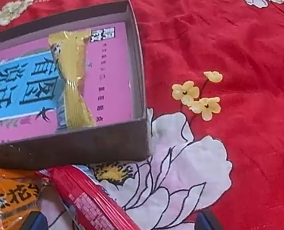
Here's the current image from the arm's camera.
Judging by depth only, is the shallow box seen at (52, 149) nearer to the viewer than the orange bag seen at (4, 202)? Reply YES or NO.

NO

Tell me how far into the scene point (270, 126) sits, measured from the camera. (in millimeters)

Measured from the camera, point (270, 126) is 171 mm away.

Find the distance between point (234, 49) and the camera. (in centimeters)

The range from the camera to point (234, 49) is 24.5 cm.

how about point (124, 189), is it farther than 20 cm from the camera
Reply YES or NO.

NO

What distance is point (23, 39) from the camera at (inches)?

The estimated depth of point (23, 39) from the camera is 12.7 in.

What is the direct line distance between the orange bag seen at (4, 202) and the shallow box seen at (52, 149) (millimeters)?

Measured in 3D, the distance from the orange bag seen at (4, 202) to the shallow box seen at (52, 149) is 49 mm.

